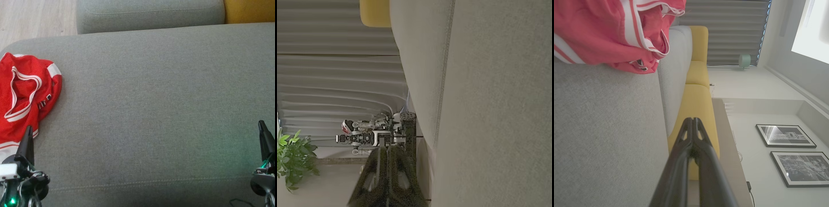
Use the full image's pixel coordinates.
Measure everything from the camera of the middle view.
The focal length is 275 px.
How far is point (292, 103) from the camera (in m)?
4.314
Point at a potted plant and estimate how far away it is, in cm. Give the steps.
Location: (292, 158)
Edges: (292, 135), (295, 189)
Apparent size = √((295 − 292)² + (189 − 135)²) = 54 px
Real size ≈ 77.0 cm
Depth = focal length × real size / apparent size = 275 × 77.0 / 54 = 392.1 cm
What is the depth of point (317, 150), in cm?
445.6
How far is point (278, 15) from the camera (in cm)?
367.5
